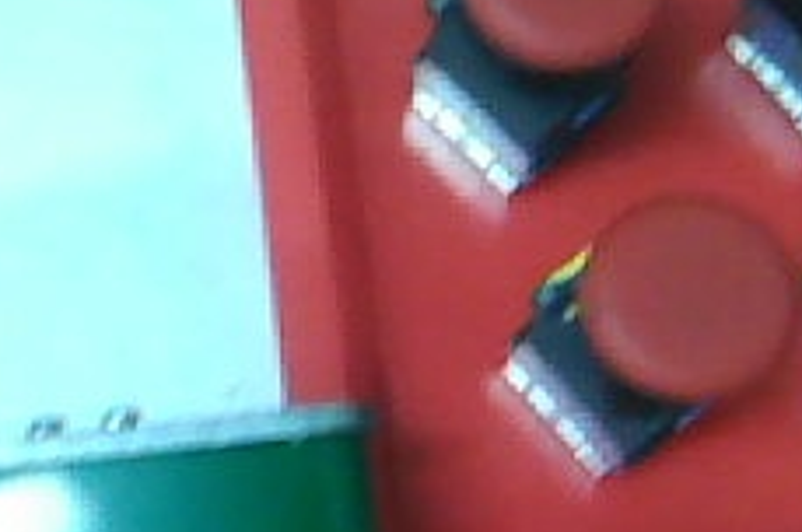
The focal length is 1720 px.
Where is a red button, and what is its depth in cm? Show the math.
Pixel: (688, 285)
Edges: (588, 266), (791, 333)
Apparent span = √((791 − 588)² + (333 − 266)²) = 214 px
Physical span ≈ 3.6 cm
Depth = focal length × physical span ÷ apparent span = 1720 × 3.6 ÷ 214 = 28.9 cm
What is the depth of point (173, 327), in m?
0.373
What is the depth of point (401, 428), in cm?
36.8
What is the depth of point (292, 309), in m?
0.343
